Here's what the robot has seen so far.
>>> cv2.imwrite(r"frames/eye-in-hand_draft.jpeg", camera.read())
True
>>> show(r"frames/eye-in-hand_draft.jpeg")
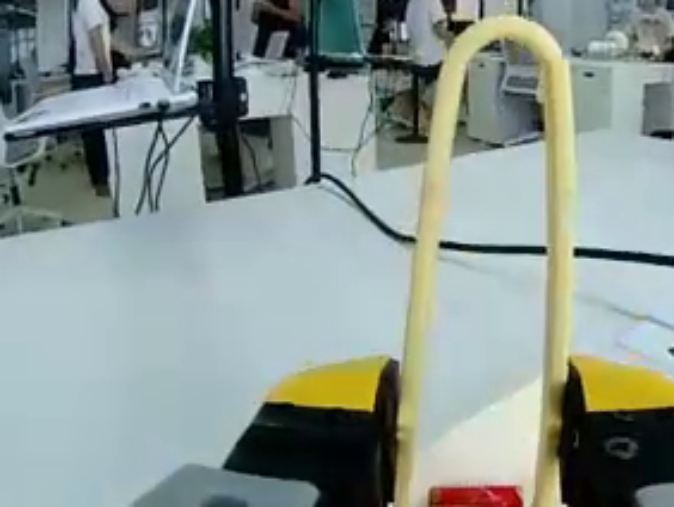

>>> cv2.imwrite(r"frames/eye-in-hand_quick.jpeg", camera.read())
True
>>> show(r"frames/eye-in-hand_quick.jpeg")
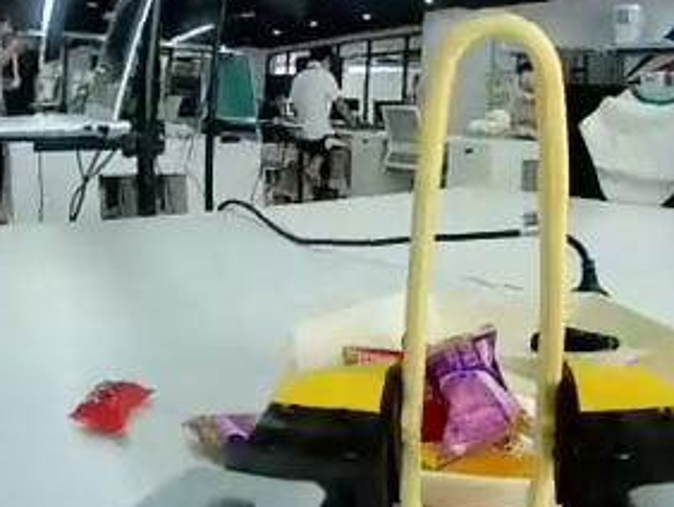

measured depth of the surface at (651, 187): 0.841 m
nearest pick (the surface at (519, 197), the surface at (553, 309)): the surface at (553, 309)
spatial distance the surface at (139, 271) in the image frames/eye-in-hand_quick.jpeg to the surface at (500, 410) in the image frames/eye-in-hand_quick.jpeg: 0.372 m
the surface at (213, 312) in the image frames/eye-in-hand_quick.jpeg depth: 0.370 m
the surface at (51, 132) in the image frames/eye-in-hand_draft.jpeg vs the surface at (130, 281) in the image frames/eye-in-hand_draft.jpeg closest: the surface at (130, 281) in the image frames/eye-in-hand_draft.jpeg
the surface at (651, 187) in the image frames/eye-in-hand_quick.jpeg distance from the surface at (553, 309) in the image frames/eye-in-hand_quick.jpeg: 0.950 m
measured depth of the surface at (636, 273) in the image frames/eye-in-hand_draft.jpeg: 0.342 m
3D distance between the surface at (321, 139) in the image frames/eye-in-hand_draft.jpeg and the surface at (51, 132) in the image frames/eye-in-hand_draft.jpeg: 1.493 m
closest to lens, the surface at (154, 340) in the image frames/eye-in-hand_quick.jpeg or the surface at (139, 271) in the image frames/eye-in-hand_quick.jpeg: the surface at (154, 340) in the image frames/eye-in-hand_quick.jpeg
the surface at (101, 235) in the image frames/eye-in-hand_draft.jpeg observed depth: 0.511 m
